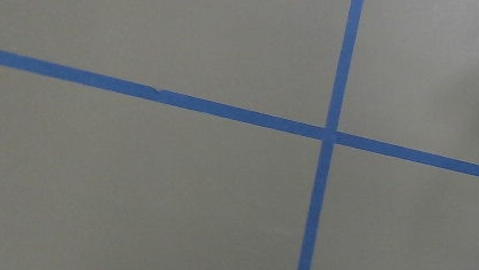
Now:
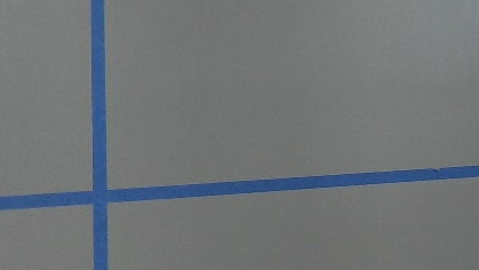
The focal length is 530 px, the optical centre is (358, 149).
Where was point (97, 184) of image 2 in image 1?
out of view
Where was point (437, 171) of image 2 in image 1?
[158, 93]
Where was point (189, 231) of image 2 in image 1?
out of view
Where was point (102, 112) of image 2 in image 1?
out of view
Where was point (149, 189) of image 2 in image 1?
out of view
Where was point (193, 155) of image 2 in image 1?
out of view
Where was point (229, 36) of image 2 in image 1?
out of view
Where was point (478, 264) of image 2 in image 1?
[170, 208]
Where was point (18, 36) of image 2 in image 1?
out of view
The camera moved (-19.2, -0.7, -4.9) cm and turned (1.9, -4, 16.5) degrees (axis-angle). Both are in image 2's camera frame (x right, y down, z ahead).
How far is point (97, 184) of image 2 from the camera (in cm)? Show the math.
Same point in image 1: out of view, so can't triangulate
Depth ≈ 40.3 cm
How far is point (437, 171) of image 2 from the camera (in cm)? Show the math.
Same point in image 1: (158, 93)
Lens distortion: small
Without the rotation = (158, 93) rotated by (-1.9, 4, -16.5) degrees = (194, 164)
Disparity in x = 194 − 437 = -243 px
Pixels from centre = 194 − 358 = -164 px
Depth = (focal length × move right − pixels from centre × move ahead) / disparity = (530 × (-19.2) − (-164) × (-4.9)) / (-243) = (-10176 − 803.6) / (-243) = -10979.6 / (-243) = 45.2 cm
